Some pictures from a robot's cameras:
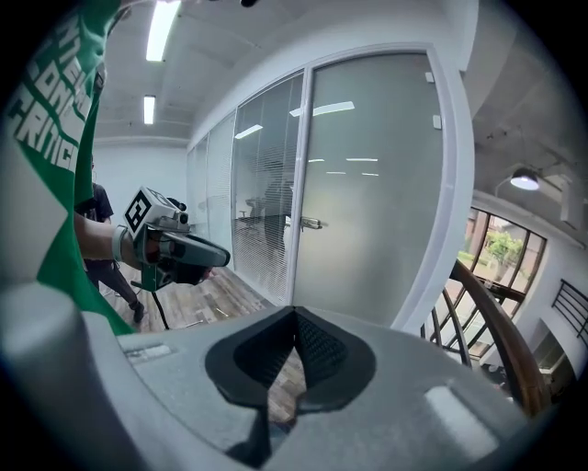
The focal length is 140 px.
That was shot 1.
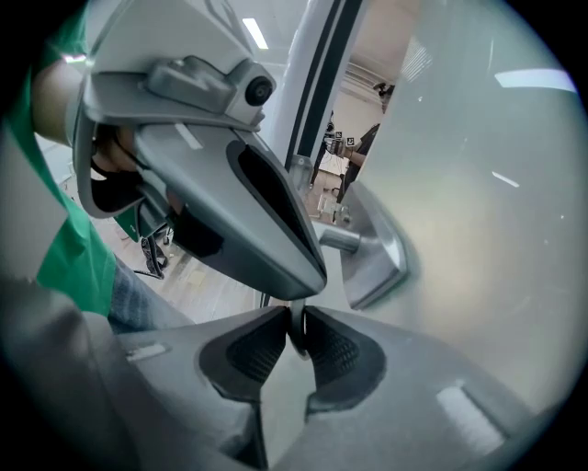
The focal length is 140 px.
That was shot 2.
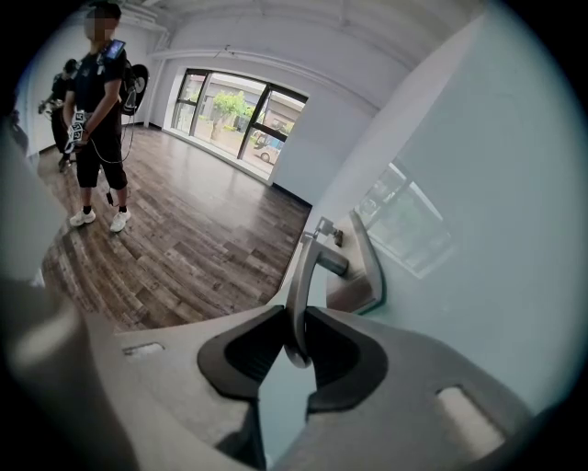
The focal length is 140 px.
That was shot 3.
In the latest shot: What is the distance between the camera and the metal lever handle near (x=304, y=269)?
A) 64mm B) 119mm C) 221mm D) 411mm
B

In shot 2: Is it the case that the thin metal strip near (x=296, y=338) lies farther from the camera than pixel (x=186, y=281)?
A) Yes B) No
B

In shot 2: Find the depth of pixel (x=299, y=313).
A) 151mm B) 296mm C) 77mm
C

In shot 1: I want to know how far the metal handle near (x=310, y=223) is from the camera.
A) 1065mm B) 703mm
A

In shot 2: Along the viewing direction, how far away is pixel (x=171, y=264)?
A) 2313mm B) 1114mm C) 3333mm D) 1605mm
B

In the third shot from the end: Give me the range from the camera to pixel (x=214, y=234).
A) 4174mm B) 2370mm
B

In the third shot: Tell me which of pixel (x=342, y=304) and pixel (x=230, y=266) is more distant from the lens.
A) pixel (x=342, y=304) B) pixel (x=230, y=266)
B

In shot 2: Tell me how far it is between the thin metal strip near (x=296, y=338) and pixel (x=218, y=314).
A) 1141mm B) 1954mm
A

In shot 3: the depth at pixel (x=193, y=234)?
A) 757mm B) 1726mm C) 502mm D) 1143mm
D

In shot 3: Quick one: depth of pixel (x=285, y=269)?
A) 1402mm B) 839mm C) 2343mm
A

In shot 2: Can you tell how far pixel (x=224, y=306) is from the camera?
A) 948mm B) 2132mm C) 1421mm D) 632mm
A

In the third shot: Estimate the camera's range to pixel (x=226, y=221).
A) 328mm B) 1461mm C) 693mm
B

